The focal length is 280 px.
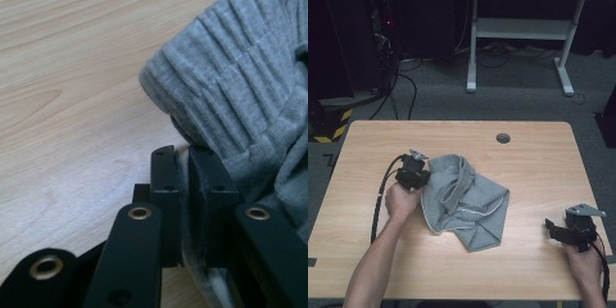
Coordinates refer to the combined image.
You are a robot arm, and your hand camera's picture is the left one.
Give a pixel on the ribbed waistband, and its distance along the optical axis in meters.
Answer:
(229,96), 0.102 meters

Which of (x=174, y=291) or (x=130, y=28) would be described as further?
(x=130, y=28)

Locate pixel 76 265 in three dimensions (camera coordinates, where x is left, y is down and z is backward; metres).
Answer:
(0.017, 0.024, -0.061)

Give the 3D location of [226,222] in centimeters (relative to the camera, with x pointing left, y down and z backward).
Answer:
(-2.1, 2.0, -7.9)

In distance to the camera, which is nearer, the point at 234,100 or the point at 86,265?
the point at 86,265

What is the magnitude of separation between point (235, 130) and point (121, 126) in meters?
0.071

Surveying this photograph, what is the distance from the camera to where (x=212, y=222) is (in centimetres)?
8.1

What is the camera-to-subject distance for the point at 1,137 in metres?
0.157

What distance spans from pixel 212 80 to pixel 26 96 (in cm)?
12.1

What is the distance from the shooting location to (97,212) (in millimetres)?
139

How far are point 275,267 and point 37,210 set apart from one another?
119 mm

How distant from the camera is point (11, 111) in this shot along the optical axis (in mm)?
165

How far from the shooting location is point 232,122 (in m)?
0.108

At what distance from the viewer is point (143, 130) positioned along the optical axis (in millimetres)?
157

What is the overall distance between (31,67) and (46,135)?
0.175 ft

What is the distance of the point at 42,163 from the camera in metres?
0.150

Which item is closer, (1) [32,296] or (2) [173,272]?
(1) [32,296]

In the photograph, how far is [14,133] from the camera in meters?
0.159
